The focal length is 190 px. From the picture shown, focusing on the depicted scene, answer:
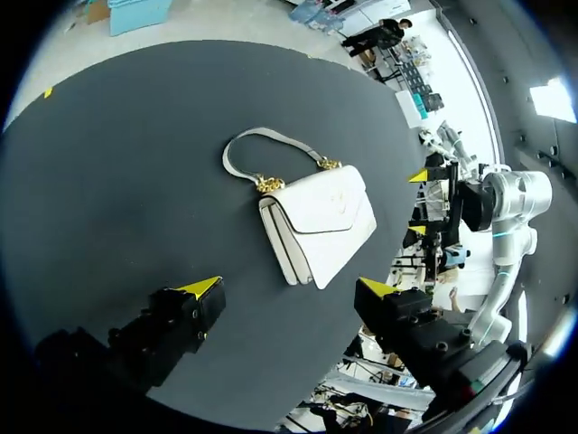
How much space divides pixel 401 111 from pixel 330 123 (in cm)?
115.7

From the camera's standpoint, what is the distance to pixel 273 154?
11.31 inches

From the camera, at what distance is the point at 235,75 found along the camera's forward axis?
250mm

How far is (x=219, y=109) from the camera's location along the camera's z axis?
23.1 centimetres

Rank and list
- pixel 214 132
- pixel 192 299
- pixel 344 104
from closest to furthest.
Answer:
pixel 192 299, pixel 214 132, pixel 344 104

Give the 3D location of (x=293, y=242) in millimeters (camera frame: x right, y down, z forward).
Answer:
(5, 33, 235)

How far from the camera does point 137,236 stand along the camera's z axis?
15.9 centimetres

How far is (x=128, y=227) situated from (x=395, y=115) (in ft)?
4.125

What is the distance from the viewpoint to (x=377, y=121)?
24.68 inches

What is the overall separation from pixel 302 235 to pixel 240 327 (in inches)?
6.01

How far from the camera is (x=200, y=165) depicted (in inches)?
8.40

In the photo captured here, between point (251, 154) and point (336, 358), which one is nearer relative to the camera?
point (251, 154)

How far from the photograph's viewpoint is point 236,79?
25.1cm

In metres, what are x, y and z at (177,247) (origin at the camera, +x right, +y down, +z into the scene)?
(-0.125, 0.036, 0.188)

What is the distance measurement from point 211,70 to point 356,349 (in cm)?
141.8

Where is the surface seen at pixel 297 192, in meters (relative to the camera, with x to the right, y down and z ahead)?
(0.012, -0.030, 0.245)

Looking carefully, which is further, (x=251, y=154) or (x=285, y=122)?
(x=285, y=122)

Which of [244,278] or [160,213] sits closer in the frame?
[160,213]

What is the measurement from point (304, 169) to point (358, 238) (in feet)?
0.493

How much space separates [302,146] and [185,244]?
249mm

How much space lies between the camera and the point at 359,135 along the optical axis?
1.624 feet

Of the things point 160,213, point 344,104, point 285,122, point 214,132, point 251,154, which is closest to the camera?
point 160,213

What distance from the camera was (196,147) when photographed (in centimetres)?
21.0
